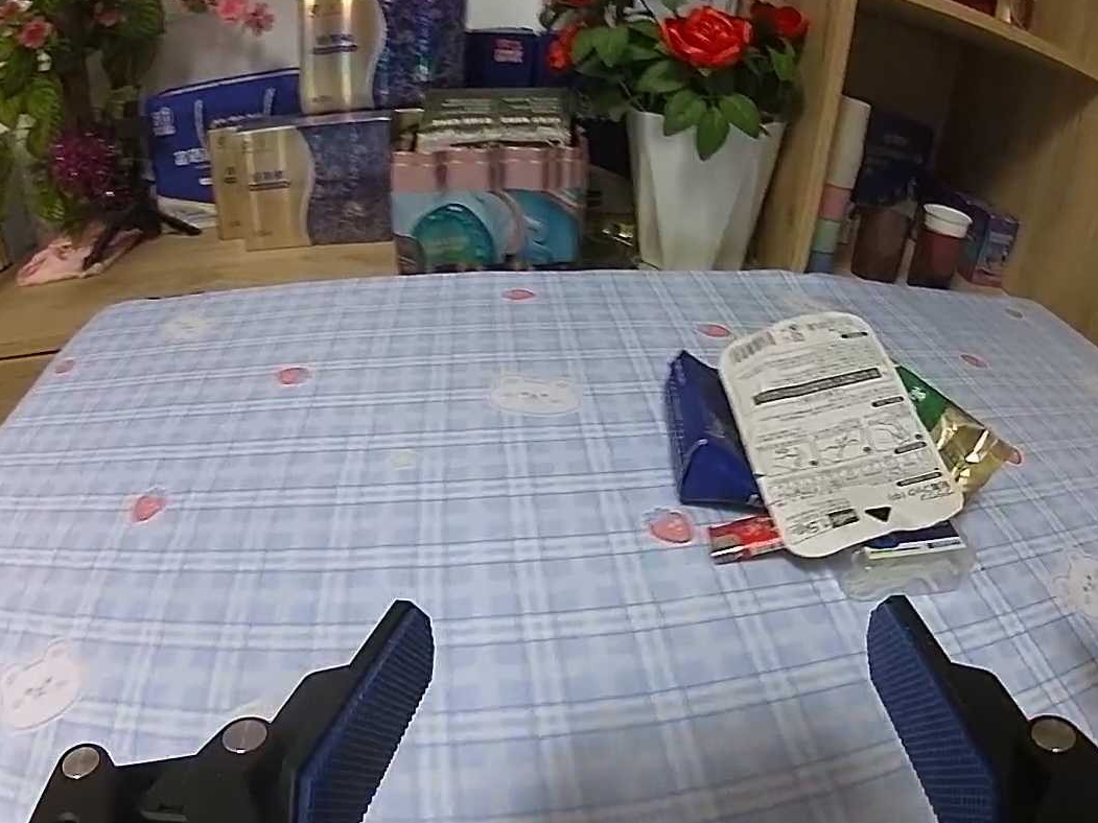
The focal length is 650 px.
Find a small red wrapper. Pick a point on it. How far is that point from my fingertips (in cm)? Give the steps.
Where the fingertips would meet: pixel (643, 597), depth ~ 13.1 cm
Small red wrapper: pixel (745, 537), depth ~ 33.5 cm
Ahead = object depth - fingertip depth = 33.5 - 13.1 = 20.4 cm
Right of the fingertips ~ 5.3 cm
Down from the fingertips ~ 2.2 cm
Straight-line distance = sqrt(ahead**2 + right**2 + down**2) = sqrt(20.4**2 + 5.3**2 + 2.2**2) = 21.2 cm
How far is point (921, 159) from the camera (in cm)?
92.7
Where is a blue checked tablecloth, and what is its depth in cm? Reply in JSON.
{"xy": [441, 531], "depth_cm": 33.5}
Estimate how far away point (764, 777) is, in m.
0.239
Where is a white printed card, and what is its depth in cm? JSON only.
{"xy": [834, 429], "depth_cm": 36.8}
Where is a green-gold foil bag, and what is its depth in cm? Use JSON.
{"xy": [953, 442], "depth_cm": 36.1}
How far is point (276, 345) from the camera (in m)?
0.474
